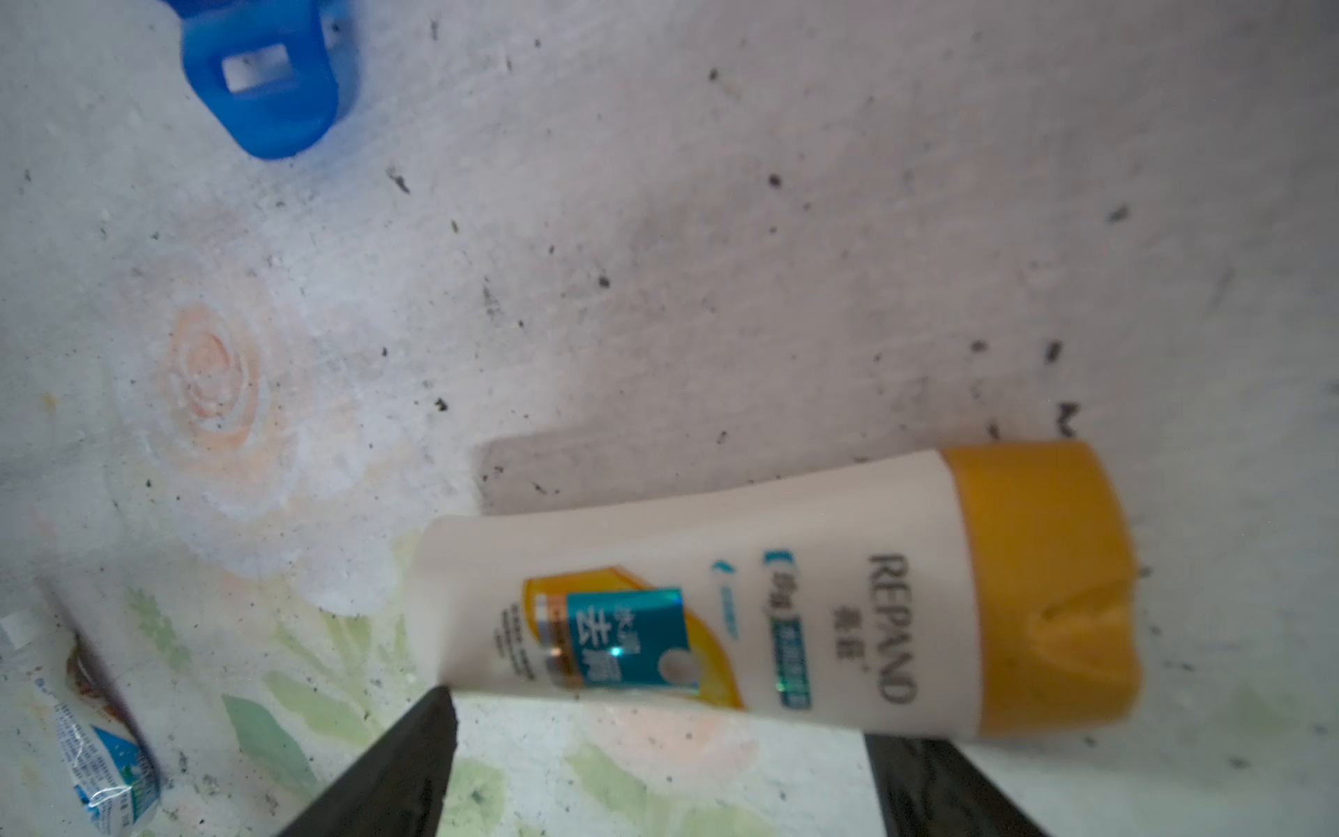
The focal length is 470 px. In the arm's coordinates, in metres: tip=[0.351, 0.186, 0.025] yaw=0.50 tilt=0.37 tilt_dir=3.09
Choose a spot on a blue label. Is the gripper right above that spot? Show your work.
Blue label: at (630, 629)
Going straight down, the gripper lands at: (684, 642)
Offset right in the picture ≈ -0.003 m
Offset up in the picture ≈ 0.022 m
Picture right, in the arm's axes = (cos(yaw), sin(yaw)) = (cos(0.50), sin(0.50)) = (0.878, 0.479)
Picture up, in the arm's axes = (-sin(yaw), cos(yaw)) = (-0.479, 0.878)
Move = offset right · picture right + offset up · picture up = -0.003 · (0.878, 0.479) + 0.022 · (-0.479, 0.878) = (-0.013, 0.018) m
Goal = tip + move = (0.351, 0.186) + (-0.013, 0.018) = (0.338, 0.204) m
Distance to move = √((-0.013)² + 0.018²) = 0.022 m
Lined up (within 0.02 m)? 0.022 ≥ 0.02, so no
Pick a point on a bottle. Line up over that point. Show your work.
Bottle: at (909, 594)
Going straight down, the gripper lands at: (684, 642)
Offset right in the picture ≈ 0.040 m
Offset up in the picture ≈ 0.035 m
Picture right, in the arm's axes = (cos(yaw), sin(yaw)) = (cos(0.50), sin(0.50)) = (0.878, 0.479)
Picture up, in the arm's axes = (-sin(yaw), cos(yaw)) = (-0.479, 0.878)
Move = offset right · picture right + offset up · picture up = 0.040 · (0.878, 0.479) + 0.035 · (-0.479, 0.878) = (0.018, 0.050) m
Goal = tip + move = (0.351, 0.186) + (0.018, 0.050) = (0.369, 0.236) m
Distance to move = √(0.018² + 0.050²) = 0.053 m
Lined up to begin with (within 0.02 m)? 0.053 ≥ 0.02, so no
